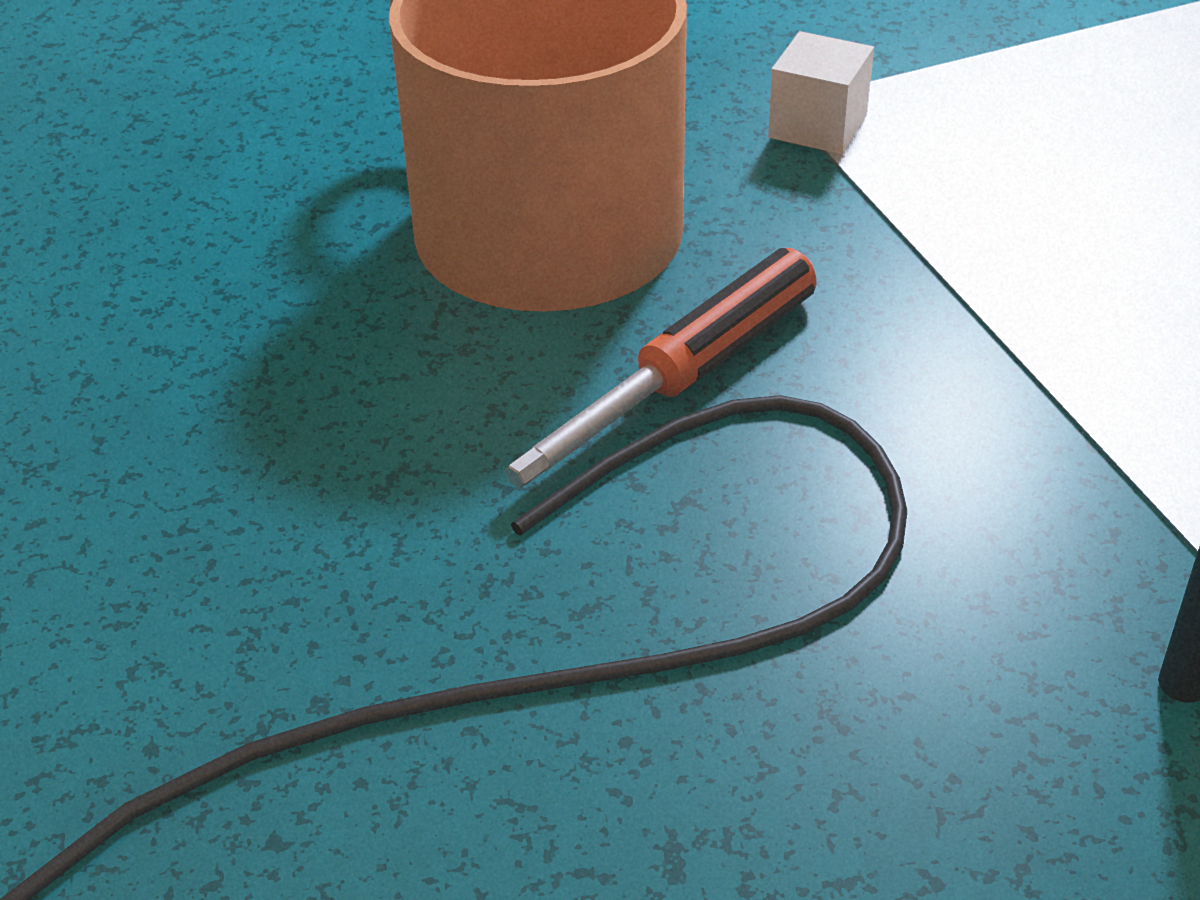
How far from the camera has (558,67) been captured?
0.576 m

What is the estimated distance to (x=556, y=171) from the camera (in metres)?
0.503

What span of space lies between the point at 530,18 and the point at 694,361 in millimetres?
142

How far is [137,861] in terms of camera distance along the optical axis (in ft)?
1.288

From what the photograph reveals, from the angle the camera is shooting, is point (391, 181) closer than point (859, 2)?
Yes

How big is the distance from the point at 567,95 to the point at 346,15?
0.224 m

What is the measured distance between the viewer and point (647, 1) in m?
0.541

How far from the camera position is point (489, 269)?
531mm

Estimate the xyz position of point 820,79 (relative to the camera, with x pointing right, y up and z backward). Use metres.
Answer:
(0.074, 0.125, -0.581)

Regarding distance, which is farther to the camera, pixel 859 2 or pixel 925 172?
pixel 859 2

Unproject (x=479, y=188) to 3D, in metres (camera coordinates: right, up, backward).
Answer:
(-0.036, 0.078, -0.511)

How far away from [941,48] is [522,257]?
0.718 ft

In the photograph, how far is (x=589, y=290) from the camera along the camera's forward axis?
53.5cm

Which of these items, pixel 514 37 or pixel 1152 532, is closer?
pixel 1152 532

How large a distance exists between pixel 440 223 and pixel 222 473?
4.17 inches

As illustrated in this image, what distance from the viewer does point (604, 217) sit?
0.519 m

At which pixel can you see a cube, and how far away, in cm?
[820, 92], 58.4 cm

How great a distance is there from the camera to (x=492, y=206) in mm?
514
